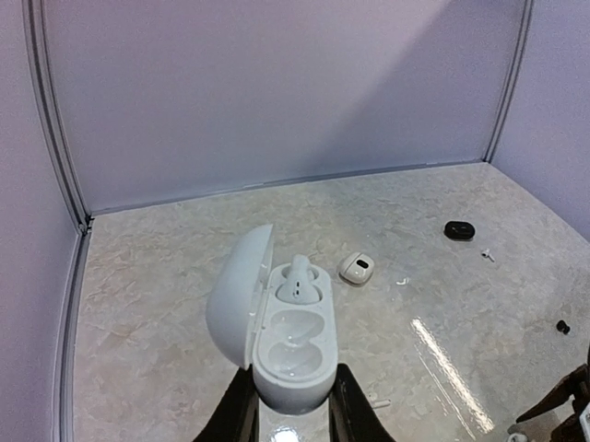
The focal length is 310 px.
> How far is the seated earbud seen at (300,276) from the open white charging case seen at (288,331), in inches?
They're about 0.9 inches apart.
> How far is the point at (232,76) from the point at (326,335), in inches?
They're about 21.5 inches apart.
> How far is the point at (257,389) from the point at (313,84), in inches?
They're about 23.9 inches apart.
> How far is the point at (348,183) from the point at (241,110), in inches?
They're about 11.1 inches apart.
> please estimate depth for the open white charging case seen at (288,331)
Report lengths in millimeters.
About 85 millimeters from the camera.
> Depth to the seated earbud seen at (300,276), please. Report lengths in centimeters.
10.3 centimeters, roughly.
